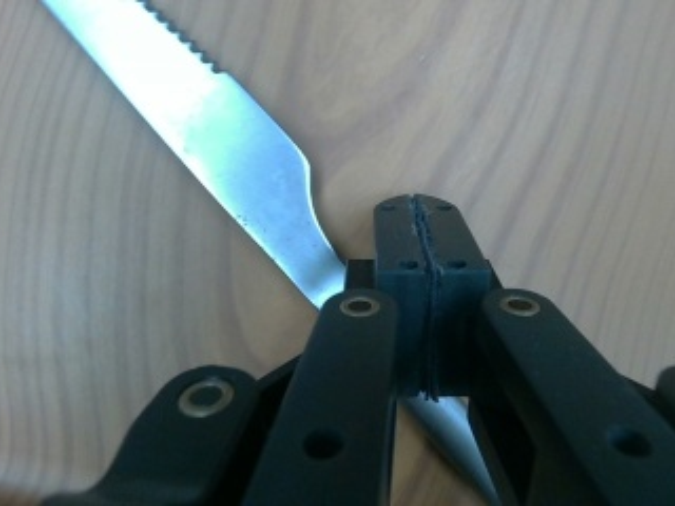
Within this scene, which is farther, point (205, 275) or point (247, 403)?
point (205, 275)

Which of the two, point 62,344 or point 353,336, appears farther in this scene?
point 62,344

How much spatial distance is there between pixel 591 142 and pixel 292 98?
7.4 cm

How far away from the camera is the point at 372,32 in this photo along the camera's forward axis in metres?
0.106

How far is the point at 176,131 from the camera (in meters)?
0.108

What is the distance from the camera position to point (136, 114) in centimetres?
10.8

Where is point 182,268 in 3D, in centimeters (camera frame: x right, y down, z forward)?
(-3.6, 0.4, 11.0)

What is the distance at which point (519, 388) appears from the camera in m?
0.060

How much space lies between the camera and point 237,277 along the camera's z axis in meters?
0.111

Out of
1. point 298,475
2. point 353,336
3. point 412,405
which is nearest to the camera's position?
point 298,475

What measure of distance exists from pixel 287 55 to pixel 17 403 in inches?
3.99

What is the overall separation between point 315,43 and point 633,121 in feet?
0.264

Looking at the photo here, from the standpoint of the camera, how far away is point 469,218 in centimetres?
11.0

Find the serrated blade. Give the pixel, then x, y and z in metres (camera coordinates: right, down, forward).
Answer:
(218, 127), at (-0.027, -0.029, 0.108)

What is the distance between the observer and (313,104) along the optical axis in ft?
0.353

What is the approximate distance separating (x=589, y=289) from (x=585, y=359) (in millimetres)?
59

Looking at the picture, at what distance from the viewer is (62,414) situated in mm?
112

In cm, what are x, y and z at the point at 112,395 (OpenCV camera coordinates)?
(-5.2, 3.3, 11.2)
